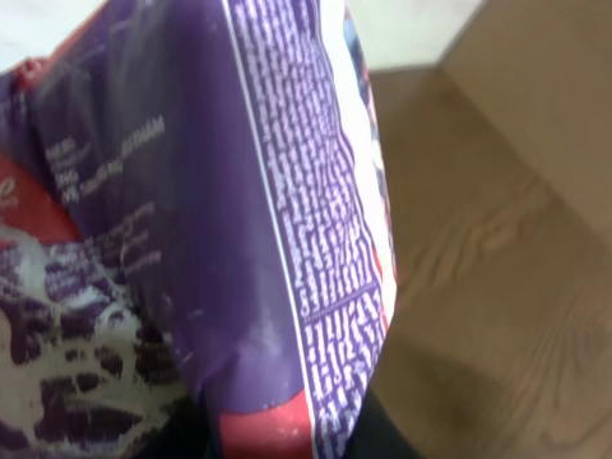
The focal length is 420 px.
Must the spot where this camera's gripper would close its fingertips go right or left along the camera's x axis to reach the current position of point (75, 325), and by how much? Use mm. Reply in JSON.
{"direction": "left", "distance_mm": 31}

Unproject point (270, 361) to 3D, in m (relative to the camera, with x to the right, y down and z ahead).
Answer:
(-0.005, 0.019, 0.059)

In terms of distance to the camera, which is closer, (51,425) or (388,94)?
(51,425)

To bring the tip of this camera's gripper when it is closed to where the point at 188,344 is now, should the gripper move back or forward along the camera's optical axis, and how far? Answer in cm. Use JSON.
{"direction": "back", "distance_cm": 3.4}

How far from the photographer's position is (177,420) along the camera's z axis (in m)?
0.063

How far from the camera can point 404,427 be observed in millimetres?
401

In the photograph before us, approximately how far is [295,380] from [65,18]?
15.69 inches

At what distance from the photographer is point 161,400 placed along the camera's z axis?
72mm

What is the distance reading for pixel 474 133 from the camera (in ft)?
2.532

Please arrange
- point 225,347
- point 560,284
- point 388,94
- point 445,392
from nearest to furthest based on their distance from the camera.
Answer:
1. point 225,347
2. point 445,392
3. point 560,284
4. point 388,94

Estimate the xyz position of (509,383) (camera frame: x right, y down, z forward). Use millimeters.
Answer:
(229, 174, 487)

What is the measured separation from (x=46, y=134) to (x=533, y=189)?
2.673 feet

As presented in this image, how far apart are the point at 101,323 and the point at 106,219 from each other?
18 millimetres

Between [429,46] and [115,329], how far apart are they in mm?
806

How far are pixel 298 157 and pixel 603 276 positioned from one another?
795 millimetres

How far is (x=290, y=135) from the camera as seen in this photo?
0.201 ft

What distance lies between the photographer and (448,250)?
0.564m

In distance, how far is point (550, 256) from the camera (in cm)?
66.1

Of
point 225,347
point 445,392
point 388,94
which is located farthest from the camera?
point 388,94

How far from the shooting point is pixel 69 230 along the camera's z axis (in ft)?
0.228

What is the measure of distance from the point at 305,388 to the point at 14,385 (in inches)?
2.22

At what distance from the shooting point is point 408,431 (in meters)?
0.400

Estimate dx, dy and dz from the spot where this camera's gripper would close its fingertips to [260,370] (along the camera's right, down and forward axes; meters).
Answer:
(0.003, -0.014, -0.036)

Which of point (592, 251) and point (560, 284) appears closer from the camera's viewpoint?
point (560, 284)

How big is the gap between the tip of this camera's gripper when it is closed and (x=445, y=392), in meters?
0.404

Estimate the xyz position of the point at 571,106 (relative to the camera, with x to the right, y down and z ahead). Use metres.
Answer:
(0.436, -0.203, 0.716)

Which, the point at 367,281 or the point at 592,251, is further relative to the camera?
the point at 592,251
